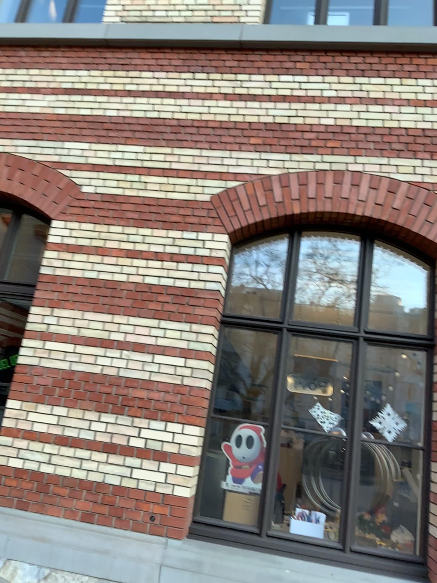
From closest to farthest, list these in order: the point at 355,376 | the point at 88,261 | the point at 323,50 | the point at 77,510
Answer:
the point at 77,510 < the point at 355,376 < the point at 88,261 < the point at 323,50

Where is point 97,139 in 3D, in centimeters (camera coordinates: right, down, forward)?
(-109, -134, 443)

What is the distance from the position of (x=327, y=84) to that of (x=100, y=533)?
4057 mm

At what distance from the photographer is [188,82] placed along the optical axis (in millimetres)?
4500

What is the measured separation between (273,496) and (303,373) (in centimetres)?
96

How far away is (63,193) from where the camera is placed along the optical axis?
14.2ft

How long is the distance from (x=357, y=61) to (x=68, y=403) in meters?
3.79

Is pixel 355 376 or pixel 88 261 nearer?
pixel 355 376

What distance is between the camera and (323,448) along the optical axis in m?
3.71

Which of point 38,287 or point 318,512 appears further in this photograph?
point 38,287

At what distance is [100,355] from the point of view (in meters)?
3.84

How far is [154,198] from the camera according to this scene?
4168mm

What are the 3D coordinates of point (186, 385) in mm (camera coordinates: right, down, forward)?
(-237, 760, 3703)

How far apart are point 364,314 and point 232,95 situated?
2.26 meters

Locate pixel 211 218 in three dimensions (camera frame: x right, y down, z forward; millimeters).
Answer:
(-51, -559, 4066)

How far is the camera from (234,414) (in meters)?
3.98

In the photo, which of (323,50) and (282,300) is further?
(323,50)

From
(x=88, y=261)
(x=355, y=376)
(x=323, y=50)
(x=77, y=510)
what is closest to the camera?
(x=77, y=510)

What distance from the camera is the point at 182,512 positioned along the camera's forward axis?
3.51m

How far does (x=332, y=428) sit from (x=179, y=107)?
3.08 meters

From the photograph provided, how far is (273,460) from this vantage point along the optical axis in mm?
3744

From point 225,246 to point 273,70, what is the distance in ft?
5.64

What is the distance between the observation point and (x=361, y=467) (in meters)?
3.67
